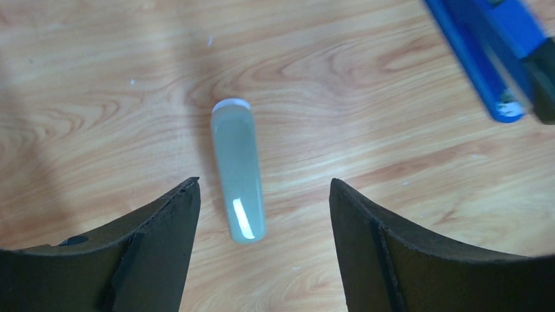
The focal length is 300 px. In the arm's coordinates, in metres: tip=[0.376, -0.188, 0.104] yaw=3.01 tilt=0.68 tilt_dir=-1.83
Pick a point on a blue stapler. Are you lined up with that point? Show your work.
Blue stapler: at (499, 41)
Spot straight below the gripper: (256, 158)
Gap right in the image ≈ 0.168 m
Gap up in the image ≈ 0.079 m
Image right, in the arm's axes = (cos(yaw), sin(yaw)) = (cos(3.01), sin(3.01)) = (-0.991, 0.131)
Image up, in the arm's axes = (-sin(yaw), cos(yaw)) = (-0.131, -0.991)
Move = gap right × image right + gap up × image up = 0.168 × (-0.991, 0.131) + 0.079 × (-0.131, -0.991) = (-0.177, -0.056) m
Target = tip + move = (0.376, -0.188) + (-0.177, -0.056) = (0.199, -0.244) m
Distance to move = √((-0.177)² + (-0.056)²) = 0.186 m
Lined up (within 0.02 m)? 0.186 ≥ 0.02, so no
